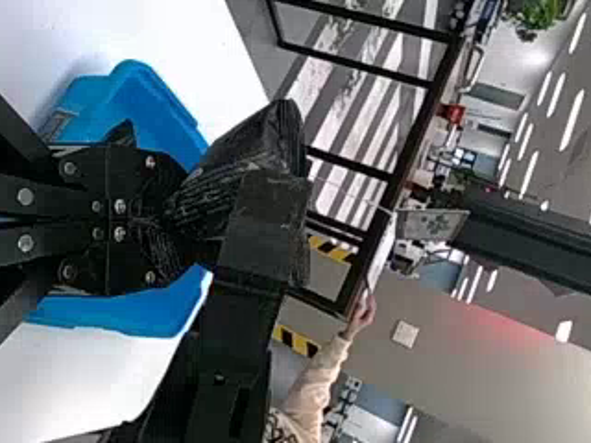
[request] Say the depth of the spot at 61,423.
[reply] 53 cm
[request] Relative to the camera, is the spot at 277,23 farther off than the spot at 82,122? Answer yes or no.
[reply] yes
[request] Which one is closer to the lens, the spot at 45,412 or the spot at 420,226, in this image?
[reply] the spot at 45,412
[request] Can you tell how far the spot at 416,52 is from the camera?
[reply] 524 cm
[request] In this photo, does the spot at 294,320 lie less than 100 cm from the point the shot was taken from? Answer yes or no.
[reply] no
[request] Could you work out the distance between the spot at 294,320 and the spot at 277,23?
[reply] 170 cm
[request] In three-dimensional space, how far apart are the spot at 45,412 and the spot at 416,52?
[reply] 570 cm
